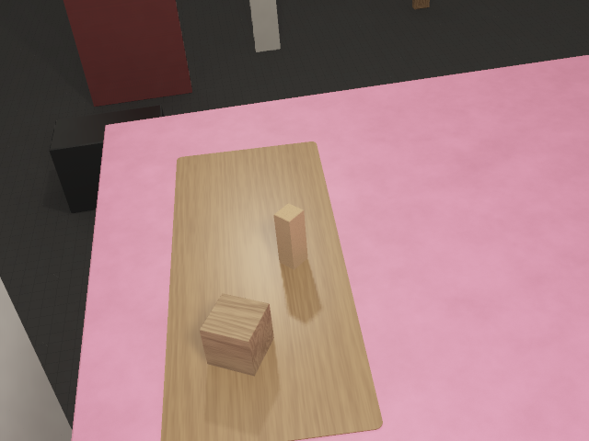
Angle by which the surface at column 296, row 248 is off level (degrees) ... 89
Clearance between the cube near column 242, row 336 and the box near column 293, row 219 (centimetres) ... 10.4
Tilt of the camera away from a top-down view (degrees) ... 51
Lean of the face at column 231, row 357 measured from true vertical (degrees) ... 0
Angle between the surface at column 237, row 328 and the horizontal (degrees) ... 0
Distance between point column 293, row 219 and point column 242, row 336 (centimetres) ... 16.1
